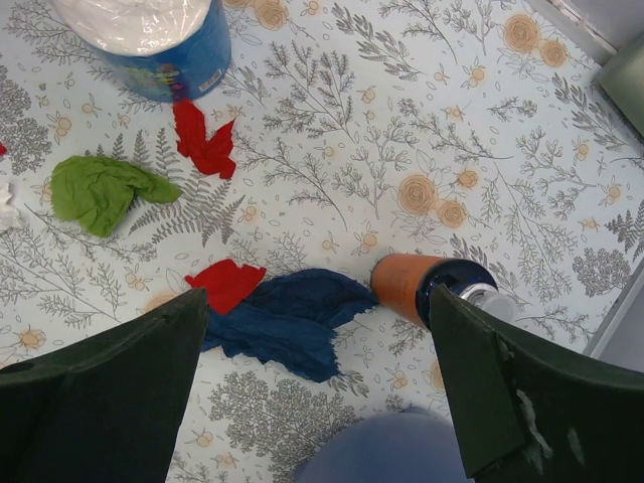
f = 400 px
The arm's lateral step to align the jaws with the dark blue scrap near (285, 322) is 3.2 cm left.
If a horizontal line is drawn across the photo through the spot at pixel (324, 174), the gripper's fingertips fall below it.
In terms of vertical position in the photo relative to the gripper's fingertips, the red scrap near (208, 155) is further up.
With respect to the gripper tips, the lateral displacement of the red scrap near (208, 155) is 10.2 cm left.
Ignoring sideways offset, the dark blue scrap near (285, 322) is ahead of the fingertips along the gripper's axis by 9.1 cm.
